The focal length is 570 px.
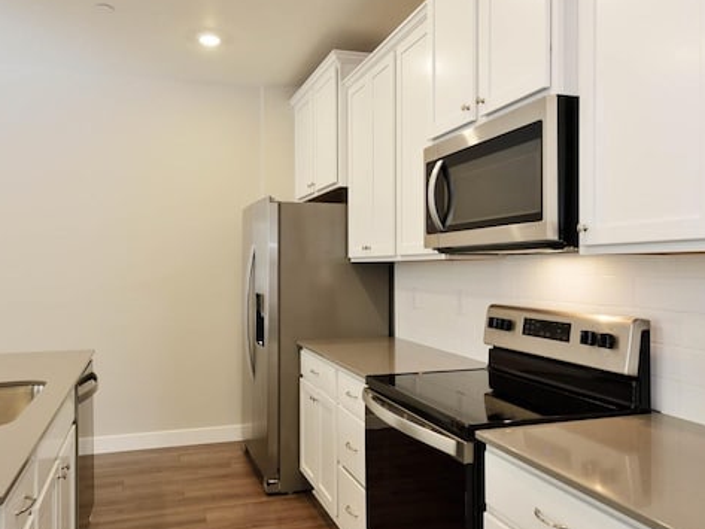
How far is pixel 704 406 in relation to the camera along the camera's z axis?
1584 millimetres

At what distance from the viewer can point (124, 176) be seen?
4.01 m

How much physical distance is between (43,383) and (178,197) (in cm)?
220

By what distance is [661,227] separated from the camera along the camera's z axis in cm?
136

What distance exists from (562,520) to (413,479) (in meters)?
0.65

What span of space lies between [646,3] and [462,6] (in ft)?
2.53

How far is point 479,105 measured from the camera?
195 cm

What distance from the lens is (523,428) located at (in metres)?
1.53

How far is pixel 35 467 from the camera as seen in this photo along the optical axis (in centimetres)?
148

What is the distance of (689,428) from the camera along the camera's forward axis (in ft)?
5.10

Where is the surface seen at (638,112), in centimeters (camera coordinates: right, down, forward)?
(68, -36, 141)

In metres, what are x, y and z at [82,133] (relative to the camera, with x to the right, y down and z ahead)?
(-1.90, -0.92, 3.92)

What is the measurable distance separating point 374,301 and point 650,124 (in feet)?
7.25

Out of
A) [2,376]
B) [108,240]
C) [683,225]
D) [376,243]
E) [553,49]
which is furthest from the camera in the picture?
[108,240]

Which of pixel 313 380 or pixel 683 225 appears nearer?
pixel 683 225

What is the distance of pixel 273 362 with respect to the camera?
327 centimetres

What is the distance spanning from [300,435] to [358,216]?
130cm

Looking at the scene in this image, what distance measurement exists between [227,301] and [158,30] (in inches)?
75.5

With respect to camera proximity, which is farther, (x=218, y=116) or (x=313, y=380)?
(x=218, y=116)

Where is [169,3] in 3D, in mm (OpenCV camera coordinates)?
(-952, -1350, 2927)

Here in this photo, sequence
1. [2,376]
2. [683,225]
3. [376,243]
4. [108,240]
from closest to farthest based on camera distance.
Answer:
1. [683,225]
2. [2,376]
3. [376,243]
4. [108,240]

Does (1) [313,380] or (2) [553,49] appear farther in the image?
(1) [313,380]

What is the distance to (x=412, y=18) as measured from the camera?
8.23ft
